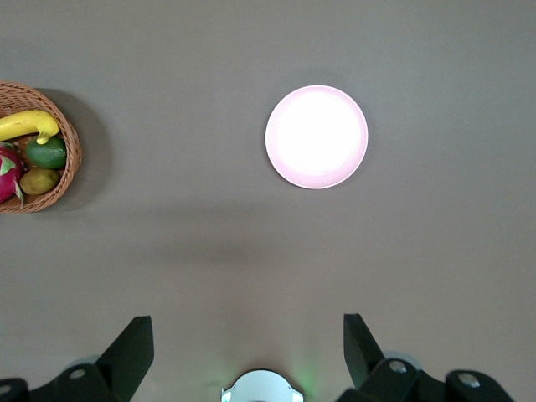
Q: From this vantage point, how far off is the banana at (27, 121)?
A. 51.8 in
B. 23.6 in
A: B.
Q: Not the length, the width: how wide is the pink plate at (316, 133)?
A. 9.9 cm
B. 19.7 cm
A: B.
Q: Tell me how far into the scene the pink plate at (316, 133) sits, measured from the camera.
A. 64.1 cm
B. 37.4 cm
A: A.
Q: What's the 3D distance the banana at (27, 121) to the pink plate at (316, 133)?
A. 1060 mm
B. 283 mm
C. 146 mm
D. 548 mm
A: D.
